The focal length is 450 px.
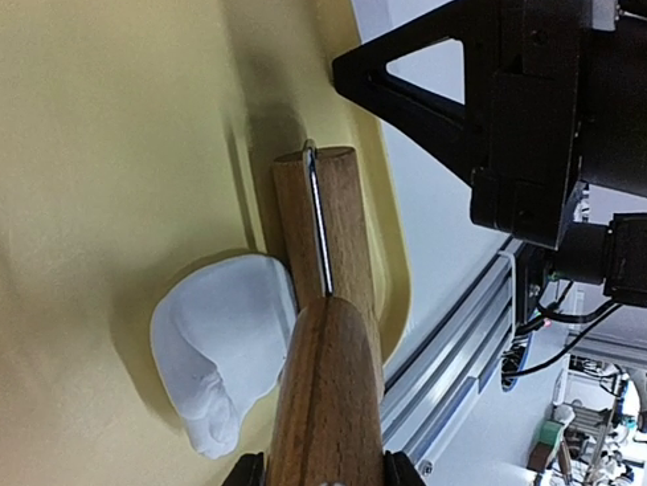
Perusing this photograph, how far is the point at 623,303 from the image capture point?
0.360 meters

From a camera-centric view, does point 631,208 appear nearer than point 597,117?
No

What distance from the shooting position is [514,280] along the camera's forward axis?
36.6cm

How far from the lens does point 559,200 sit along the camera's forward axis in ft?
0.341

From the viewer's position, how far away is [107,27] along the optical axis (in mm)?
101

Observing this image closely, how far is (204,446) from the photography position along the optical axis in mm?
134

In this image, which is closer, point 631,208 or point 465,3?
point 465,3

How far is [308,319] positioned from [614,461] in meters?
3.014

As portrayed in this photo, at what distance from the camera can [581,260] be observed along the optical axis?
1.287ft

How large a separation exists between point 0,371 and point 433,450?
25.9cm

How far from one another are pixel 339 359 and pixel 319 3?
0.425ft

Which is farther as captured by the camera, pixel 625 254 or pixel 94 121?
pixel 625 254

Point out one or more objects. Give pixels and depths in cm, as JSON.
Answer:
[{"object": "wooden roller", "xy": [327, 380], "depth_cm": 9.9}]

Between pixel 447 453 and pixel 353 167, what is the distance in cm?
25.5

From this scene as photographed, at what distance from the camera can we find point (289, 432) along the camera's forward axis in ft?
0.279

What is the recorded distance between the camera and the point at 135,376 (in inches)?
4.84

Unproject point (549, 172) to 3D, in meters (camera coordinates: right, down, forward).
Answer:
(0.057, -0.018, 0.104)

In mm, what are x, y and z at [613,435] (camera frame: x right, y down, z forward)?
(1950, 1298, 2420)
